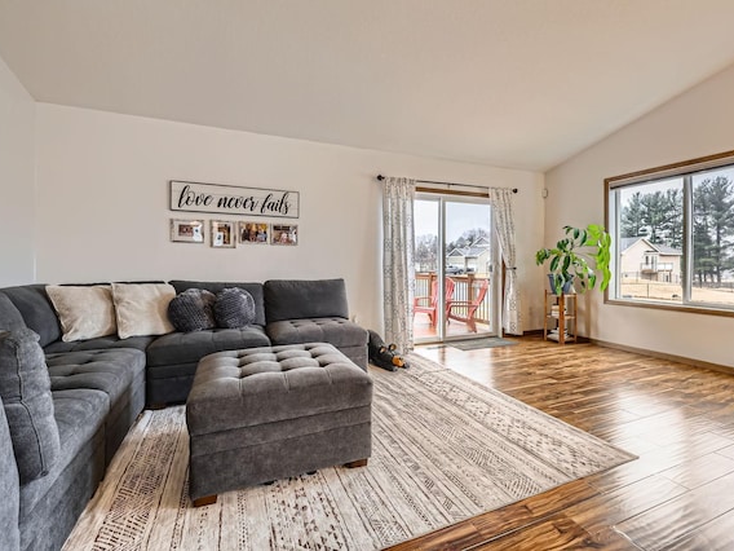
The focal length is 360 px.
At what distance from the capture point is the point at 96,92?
3.00 m

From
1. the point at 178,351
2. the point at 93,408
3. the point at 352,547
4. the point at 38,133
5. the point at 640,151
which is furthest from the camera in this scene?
the point at 640,151

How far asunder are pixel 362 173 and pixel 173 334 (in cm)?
252

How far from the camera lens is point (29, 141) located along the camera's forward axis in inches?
118

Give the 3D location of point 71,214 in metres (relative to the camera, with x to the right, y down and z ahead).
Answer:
(-2.52, -0.53, 3.19)

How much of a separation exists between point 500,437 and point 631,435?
0.79 m

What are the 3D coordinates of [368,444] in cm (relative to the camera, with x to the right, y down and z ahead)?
(1, 84, 179)

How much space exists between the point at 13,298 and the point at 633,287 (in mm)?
5646

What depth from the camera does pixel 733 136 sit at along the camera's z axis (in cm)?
319

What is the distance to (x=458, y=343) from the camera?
4507 mm

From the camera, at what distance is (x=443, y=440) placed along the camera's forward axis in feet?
6.75

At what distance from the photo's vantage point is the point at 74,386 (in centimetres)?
168

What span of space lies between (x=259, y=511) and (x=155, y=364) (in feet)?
4.69

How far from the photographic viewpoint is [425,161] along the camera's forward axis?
14.4 ft

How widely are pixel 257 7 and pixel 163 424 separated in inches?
106

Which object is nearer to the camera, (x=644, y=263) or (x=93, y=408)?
(x=93, y=408)

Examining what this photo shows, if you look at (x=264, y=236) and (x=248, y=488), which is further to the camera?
(x=264, y=236)

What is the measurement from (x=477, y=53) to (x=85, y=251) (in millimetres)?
3672

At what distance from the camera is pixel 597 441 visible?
6.58 ft

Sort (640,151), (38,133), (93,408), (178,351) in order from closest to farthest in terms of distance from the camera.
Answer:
(93,408) < (178,351) < (38,133) < (640,151)

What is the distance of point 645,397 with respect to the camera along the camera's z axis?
2.66 m

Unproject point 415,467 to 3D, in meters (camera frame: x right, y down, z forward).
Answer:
(0.24, 0.95, 1.79)

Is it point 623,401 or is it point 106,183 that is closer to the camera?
point 623,401
